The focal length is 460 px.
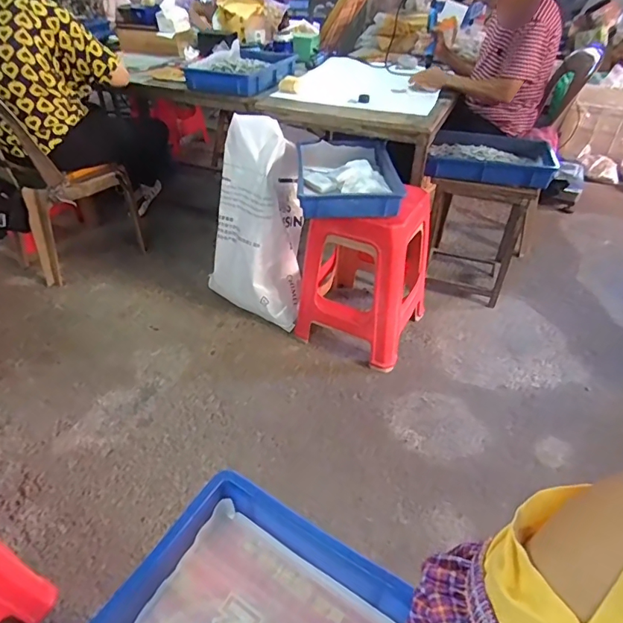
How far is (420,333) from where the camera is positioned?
1543 mm

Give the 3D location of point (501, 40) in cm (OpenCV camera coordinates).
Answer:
(58.7, -83.6, 140.7)

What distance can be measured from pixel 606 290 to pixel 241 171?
4.552 feet

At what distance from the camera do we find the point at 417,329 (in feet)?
5.123

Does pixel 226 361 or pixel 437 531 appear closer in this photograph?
pixel 437 531

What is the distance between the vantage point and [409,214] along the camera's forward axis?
1213mm

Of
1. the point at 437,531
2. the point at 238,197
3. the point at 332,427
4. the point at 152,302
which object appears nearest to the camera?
the point at 437,531

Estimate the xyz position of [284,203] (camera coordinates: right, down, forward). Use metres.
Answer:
(-0.092, -0.365, 1.537)

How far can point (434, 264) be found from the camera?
1.789m

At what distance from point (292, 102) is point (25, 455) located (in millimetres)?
1236

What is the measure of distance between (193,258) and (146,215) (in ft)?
1.205

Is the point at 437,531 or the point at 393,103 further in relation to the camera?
the point at 393,103

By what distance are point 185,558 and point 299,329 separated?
985 mm

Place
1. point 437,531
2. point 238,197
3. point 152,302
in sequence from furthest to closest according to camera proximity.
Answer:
point 152,302 → point 238,197 → point 437,531

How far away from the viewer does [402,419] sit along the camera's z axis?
127.3 cm

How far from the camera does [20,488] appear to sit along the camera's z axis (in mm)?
1094

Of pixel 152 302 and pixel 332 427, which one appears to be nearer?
pixel 332 427

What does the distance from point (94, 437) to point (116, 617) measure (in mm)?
776

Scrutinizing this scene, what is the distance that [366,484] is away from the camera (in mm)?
1122

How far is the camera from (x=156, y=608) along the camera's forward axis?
506 millimetres

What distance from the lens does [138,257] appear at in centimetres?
175.8

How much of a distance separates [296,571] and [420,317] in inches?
44.99

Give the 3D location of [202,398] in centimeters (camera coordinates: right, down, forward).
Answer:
(-31.4, 24.9, 131.1)
